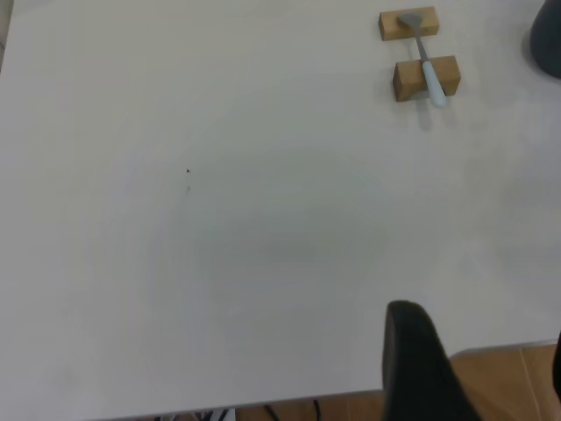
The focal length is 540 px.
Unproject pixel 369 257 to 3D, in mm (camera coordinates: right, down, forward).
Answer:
(77, 38, 498)

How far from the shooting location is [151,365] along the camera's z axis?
1.547 ft

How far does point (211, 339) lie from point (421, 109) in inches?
12.45

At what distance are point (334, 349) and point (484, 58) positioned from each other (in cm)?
35.6

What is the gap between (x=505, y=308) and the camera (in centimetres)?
46.9

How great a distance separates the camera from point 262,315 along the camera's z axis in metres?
0.483

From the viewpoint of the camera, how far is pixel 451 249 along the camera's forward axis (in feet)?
1.624

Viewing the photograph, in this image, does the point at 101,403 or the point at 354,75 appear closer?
the point at 101,403

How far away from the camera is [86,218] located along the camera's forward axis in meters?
0.540

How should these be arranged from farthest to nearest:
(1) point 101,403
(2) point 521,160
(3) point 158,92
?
1. (3) point 158,92
2. (2) point 521,160
3. (1) point 101,403

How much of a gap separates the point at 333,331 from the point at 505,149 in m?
0.251

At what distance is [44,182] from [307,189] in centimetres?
27.3

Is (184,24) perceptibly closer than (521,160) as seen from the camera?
No

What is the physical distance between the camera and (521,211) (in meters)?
0.506

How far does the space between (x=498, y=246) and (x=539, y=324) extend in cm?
7.5

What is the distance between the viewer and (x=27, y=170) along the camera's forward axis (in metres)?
0.570

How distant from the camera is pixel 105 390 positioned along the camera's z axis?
466 millimetres

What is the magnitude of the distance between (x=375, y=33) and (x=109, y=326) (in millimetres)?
423

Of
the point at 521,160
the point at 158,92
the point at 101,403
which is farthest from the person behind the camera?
the point at 158,92

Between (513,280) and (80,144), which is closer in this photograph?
(513,280)

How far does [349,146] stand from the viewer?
21.71 inches

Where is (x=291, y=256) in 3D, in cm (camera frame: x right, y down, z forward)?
(0.5, 3.7, 50.5)

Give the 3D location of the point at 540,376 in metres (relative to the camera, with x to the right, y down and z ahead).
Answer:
(0.548, 0.346, 1.172)
